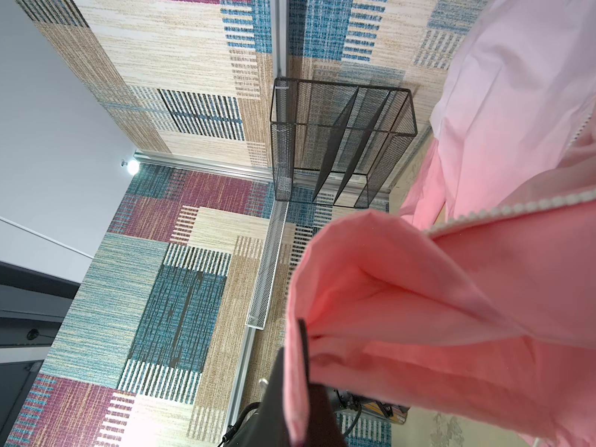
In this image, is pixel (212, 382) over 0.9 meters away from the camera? no
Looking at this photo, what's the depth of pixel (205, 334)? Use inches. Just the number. 28.9
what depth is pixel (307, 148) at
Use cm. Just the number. 78.7
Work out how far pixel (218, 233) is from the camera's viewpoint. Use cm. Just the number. 85.5
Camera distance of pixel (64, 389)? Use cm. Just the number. 66.7
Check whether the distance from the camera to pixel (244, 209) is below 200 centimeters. yes
